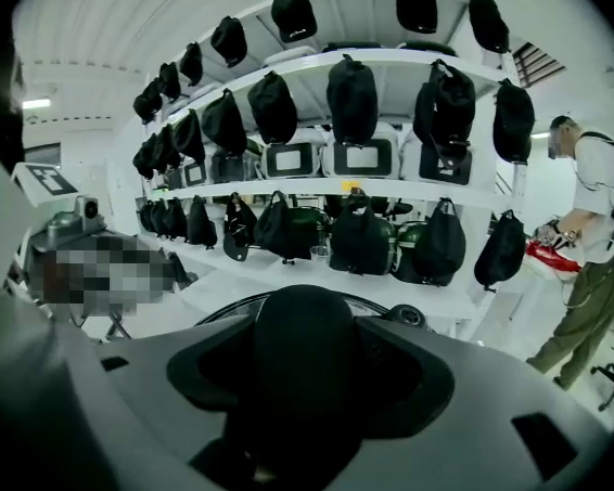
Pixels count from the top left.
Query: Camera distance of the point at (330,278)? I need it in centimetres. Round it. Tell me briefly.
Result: The estimated depth of the point at (330,278) from the camera is 71 centimeters.
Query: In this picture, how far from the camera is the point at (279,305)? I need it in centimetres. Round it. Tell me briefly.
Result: From the lens, the point at (279,305) is about 11 centimeters away.
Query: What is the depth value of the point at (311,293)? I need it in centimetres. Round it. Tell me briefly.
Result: The point at (311,293) is at a depth of 11 centimeters.
